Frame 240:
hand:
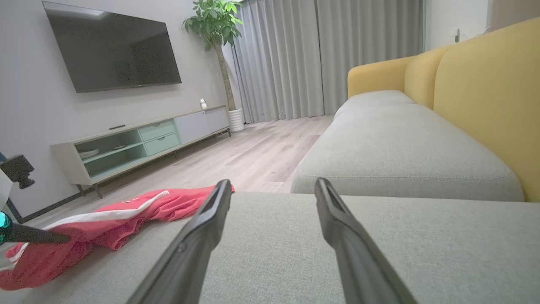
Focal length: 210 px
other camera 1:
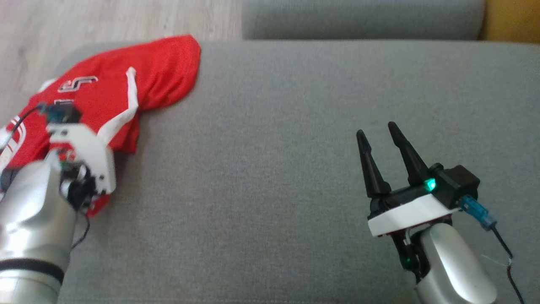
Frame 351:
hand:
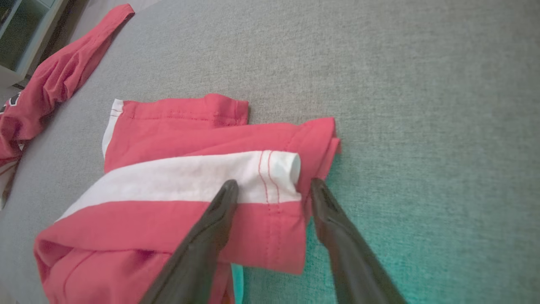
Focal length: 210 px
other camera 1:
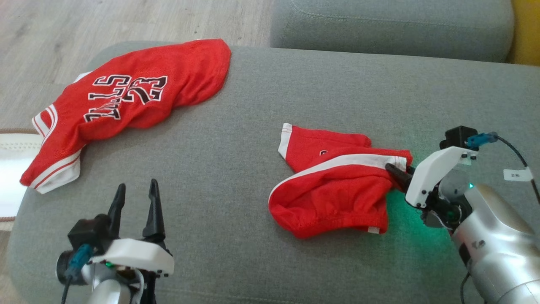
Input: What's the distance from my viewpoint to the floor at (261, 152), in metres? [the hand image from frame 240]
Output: 2.16
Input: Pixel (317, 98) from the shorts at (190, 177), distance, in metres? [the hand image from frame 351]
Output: 0.09
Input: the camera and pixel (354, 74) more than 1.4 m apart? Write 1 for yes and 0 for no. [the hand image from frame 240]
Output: 1
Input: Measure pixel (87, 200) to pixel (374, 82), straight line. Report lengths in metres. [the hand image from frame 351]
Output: 0.18
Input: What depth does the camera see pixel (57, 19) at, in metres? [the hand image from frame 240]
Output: 1.59
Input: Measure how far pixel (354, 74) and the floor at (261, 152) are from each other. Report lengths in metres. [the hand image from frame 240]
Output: 1.53
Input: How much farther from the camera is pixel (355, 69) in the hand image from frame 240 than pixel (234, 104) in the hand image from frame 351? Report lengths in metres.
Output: 2.40
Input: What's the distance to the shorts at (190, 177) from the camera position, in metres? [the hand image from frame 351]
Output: 0.11
